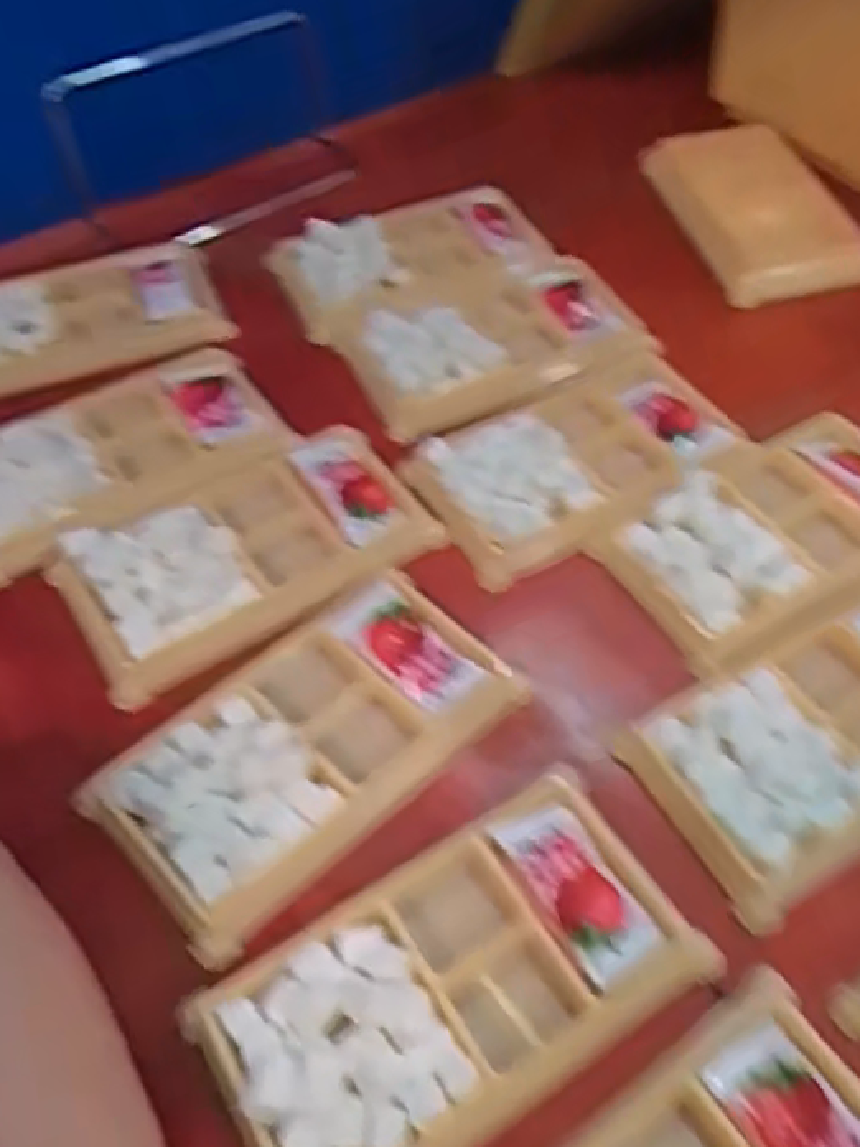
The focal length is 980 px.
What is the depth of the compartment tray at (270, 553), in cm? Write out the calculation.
Edges: (80, 631), (386, 468)
Real size ≈ 13.8 cm
Size in the image = √((386 - 80)² + (631 - 468)²) = 347 px
Depth = focal length · real size / size in the image = 980 · 13.8 / 347 = 39.0 cm
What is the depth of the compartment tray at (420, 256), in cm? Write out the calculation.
Edges: (285, 296), (517, 206)
Real size ≈ 13.4 cm
Size in the image = √((517 - 285)² + (296 - 206)²) = 249 px
Depth = focal length · real size / size in the image = 980 · 13.4 / 249 = 52.7 cm
